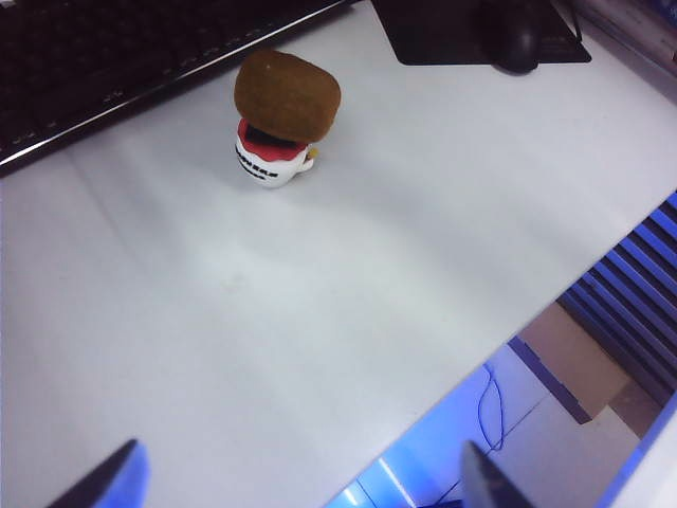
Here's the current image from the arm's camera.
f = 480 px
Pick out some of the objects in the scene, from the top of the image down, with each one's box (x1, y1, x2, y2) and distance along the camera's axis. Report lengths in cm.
1. black mouse pad: [372, 0, 591, 66], 53.8 cm
2. black keyboard: [0, 0, 346, 177], 35.9 cm
3. black computer mouse: [476, 0, 542, 74], 52.3 cm
4. small plush toy: [234, 50, 341, 187], 30.5 cm
5. brown cardboard box: [518, 303, 629, 418], 122.0 cm

